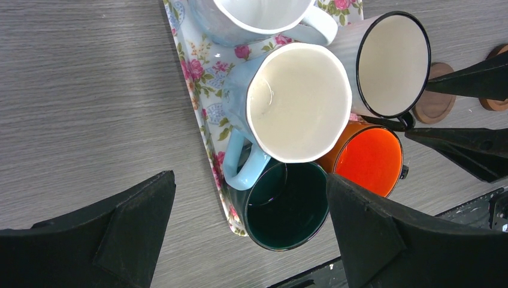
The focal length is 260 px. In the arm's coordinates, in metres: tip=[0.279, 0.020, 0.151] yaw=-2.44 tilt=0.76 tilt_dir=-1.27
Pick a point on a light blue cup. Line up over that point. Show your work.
Light blue cup: pixel (295, 131)
Spot straight below the gripper: (207, 140)
Gap right in the image ≈ 0.059 m
Gap up in the image ≈ 0.017 m
Image right, in the arm's axes = (cos(yaw), sin(yaw)) = (cos(-2.44), sin(-2.44)) = (-0.764, -0.645)
Image up, in the arm's axes = (-sin(yaw), cos(yaw)) = (0.645, -0.764)
Move = gap right · image right + gap up · image up = 0.059 · (-0.764, -0.645) + 0.017 · (0.645, -0.764) = (-0.034, -0.051) m
New position = tip + move = (0.279, 0.020) + (-0.034, -0.051) = (0.245, -0.031) m
Length of the move = √((-0.034)² + (-0.051)²) = 0.061 m
Lined up before moving (within 0.02 m)? 0.061 ≥ 0.02, so no
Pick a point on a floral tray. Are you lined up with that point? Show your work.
Floral tray: pixel (208, 59)
Spot straight below the gripper: (207, 140)
Gap right in the image ≈ 0.005 m
Gap up in the image ≈ 0.081 m
Image right, in the arm's axes = (cos(yaw), sin(yaw)) = (cos(-2.44), sin(-2.44)) = (-0.764, -0.645)
Image up, in the arm's axes = (-sin(yaw), cos(yaw)) = (0.645, -0.764)
Move = gap right · image right + gap up · image up = 0.005 · (-0.764, -0.645) + 0.081 · (0.645, -0.764) = (0.048, -0.065) m
New position = tip + move = (0.279, 0.020) + (0.048, -0.065) = (0.327, -0.045) m
Length of the move = √(0.048² + (-0.065)²) = 0.081 m
Lined up (within 0.02 m)? 0.081 ≥ 0.02, so no
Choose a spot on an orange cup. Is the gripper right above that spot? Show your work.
Orange cup: pixel (364, 158)
Spot straight below the gripper: (207, 140)
Gap right in the image ≈ 0.166 m
Gap up in the image ≈ -0.022 m
Image right, in the arm's axes = (cos(yaw), sin(yaw)) = (cos(-2.44), sin(-2.44)) = (-0.764, -0.645)
Image up, in the arm's axes = (-sin(yaw), cos(yaw)) = (0.645, -0.764)
Move = gap right · image right + gap up · image up = 0.166 · (-0.764, -0.645) + (-0.022) · (0.645, -0.764) = (-0.141, -0.090) m
New position = tip + move = (0.279, 0.020) + (-0.141, -0.090) = (0.138, -0.070) m
Length of the move = √((-0.141)² + (-0.090)²) = 0.167 m
Lined up (within 0.02 m)? 0.167 ≥ 0.02, so no
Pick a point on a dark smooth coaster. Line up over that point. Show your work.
Dark smooth coaster: pixel (434, 104)
Spot straight below the gripper: (207, 140)
Gap right in the image ≈ 0.343 m
Gap up in the image ≈ 0.035 m
Image right, in the arm's axes = (cos(yaw), sin(yaw)) = (cos(-2.44), sin(-2.44)) = (-0.764, -0.645)
Image up, in the arm's axes = (-sin(yaw), cos(yaw)) = (0.645, -0.764)
Move = gap right · image right + gap up · image up = 0.343 · (-0.764, -0.645) + 0.035 · (0.645, -0.764) = (-0.239, -0.248) m
New position = tip + move = (0.279, 0.020) + (-0.239, -0.248) = (0.040, -0.228) m
Length of the move = √((-0.239)² + (-0.248)²) = 0.344 m
Lined up before moving (within 0.02 m)? 0.344 ≥ 0.02, so no
